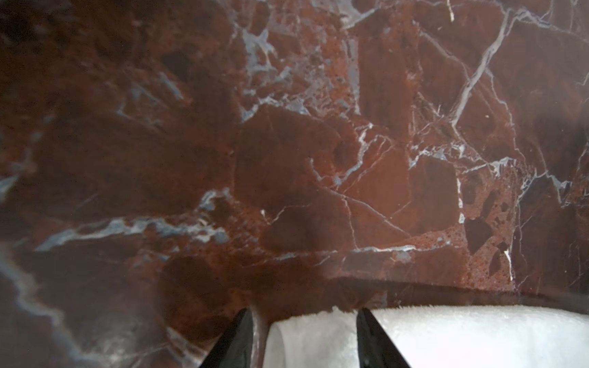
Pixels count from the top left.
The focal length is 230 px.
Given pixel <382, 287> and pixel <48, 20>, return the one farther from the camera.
Of pixel <382, 287> and pixel <48, 20>, the camera is farther from pixel <382, 287>.

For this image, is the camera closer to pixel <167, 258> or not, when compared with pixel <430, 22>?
yes

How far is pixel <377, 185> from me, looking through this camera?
Pixel <377, 185> is at a depth of 116 mm.

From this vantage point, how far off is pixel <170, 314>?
Seen from the camera, pixel <170, 314> lies at a depth of 88 mm.

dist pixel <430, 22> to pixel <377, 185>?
Measured point to point, pixel <430, 22> and pixel <377, 185> are 85 mm apart.

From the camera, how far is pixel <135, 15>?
The z-distance from the camera to pixel <135, 15> is 78 mm.

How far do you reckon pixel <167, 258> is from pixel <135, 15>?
Taking depth into account, pixel <167, 258> and pixel <135, 15> are 77 mm apart.

